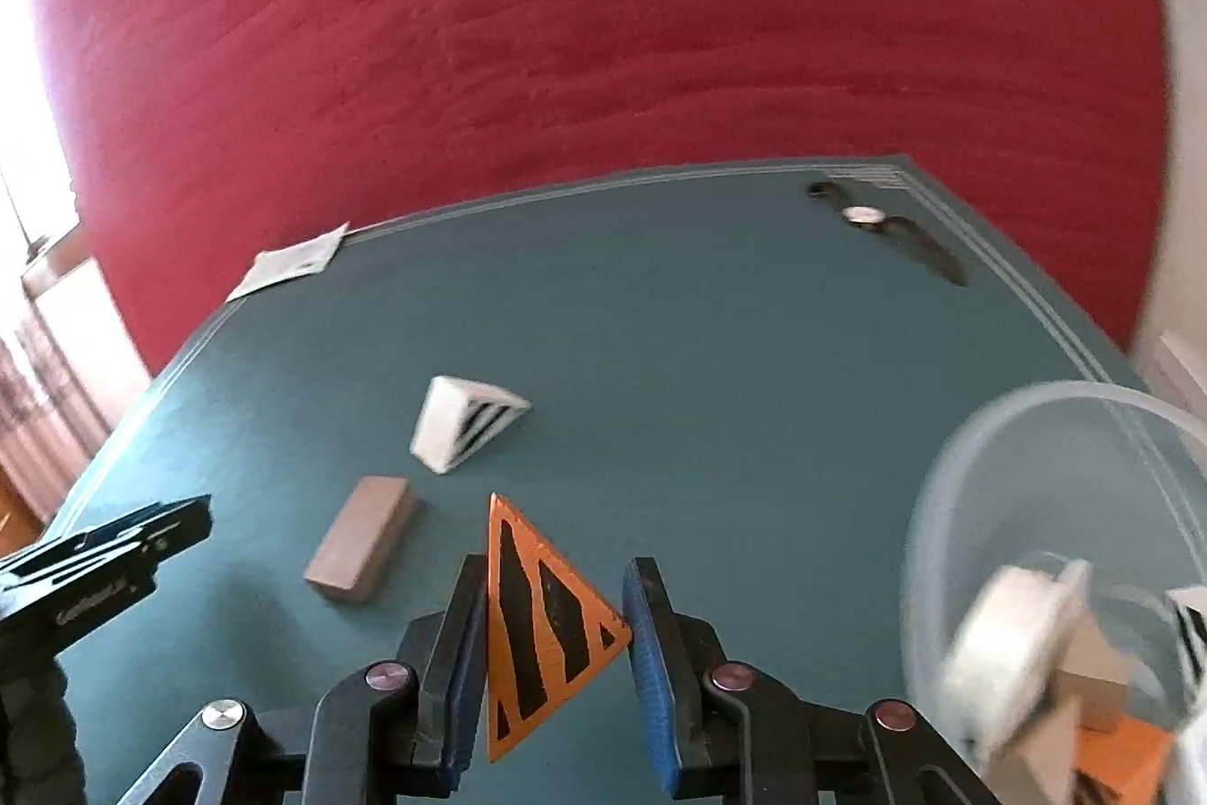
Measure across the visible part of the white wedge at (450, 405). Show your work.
True size ≈ 4.1 cm
Opposite edges: (430, 381), (484, 445)
Size in pixels = sqrt((484 - 430)^2 + (445 - 381)^2) = 84 px
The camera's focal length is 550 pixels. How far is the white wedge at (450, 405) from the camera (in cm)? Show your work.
Depth = focal length * true size / size in pixels = 550 * 4.1 / 84 = 26.8 cm
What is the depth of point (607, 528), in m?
0.210
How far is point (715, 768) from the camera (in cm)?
6.0
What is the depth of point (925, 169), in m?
0.453
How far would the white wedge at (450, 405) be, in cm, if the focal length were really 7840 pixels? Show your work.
Depth = focal length * true size / size in pixels = 7840 * 4.1 / 84 = 382.7 cm
